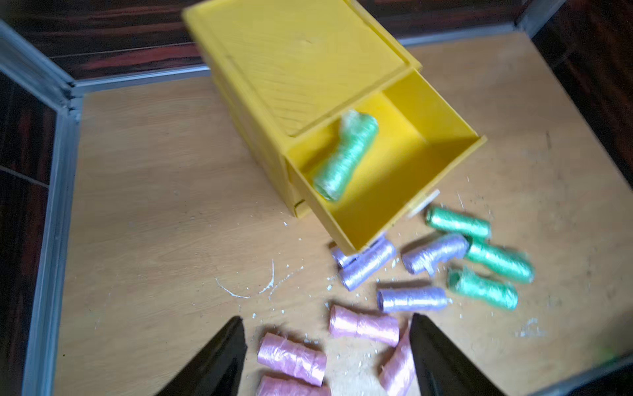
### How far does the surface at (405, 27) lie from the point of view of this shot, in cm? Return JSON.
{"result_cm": 56.3}

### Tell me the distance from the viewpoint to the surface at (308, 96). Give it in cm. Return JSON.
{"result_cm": 22.5}

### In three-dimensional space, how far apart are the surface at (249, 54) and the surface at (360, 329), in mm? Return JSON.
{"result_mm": 366}

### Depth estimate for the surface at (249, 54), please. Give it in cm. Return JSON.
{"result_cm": 23.7}

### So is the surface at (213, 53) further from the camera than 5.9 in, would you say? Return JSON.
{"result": true}

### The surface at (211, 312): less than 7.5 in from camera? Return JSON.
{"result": false}

